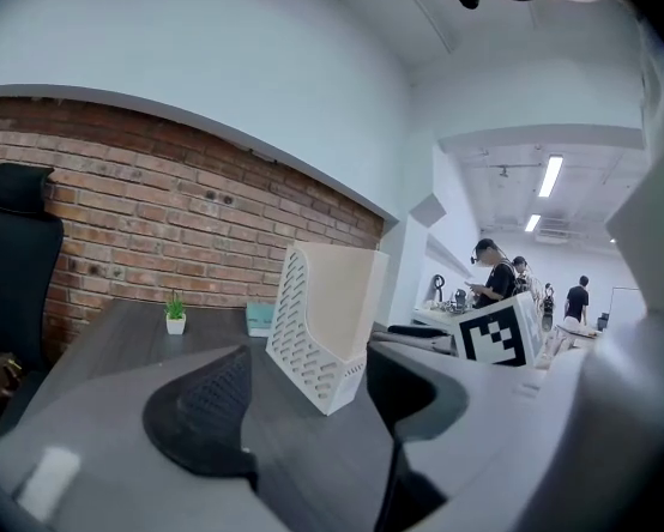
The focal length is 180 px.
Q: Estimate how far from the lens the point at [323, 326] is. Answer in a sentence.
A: Looking through the camera, the point at [323, 326] is about 13.4 inches away.
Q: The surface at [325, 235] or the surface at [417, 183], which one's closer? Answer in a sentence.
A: Comparing the surface at [417, 183] and the surface at [325, 235], the smaller distance from the camera belongs to the surface at [325, 235].
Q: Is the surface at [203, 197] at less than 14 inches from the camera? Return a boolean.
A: False
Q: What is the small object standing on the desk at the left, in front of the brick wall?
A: A small potted green plant
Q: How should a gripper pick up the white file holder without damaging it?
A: Grip one of its thin walls gently and lift it straight up, without squeezing hard enough to bend the plastic.
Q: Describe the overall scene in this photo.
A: A gripper's dark fingers reach over a dark desk holding a white perforated file holder, a small potted plant and a teal item, with a brick wall behind. A black chair stands at the left. On the right, people in dark clothes stand in a bright white room with ceiling lights, and a black-and-white square marker is visible.
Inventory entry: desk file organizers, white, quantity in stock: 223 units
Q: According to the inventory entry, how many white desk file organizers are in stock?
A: 223 units
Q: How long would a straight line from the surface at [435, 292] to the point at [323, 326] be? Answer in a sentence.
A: The surface at [435, 292] and the point at [323, 326] sit about 102.1 inches from each other.
